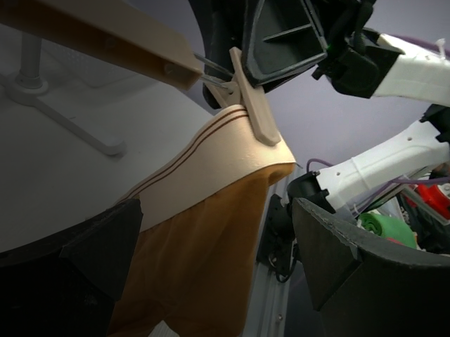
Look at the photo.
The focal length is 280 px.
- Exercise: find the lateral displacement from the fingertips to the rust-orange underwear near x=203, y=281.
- Should be 9 mm left.
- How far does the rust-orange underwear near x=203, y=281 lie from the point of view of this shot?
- 174 mm from the camera.
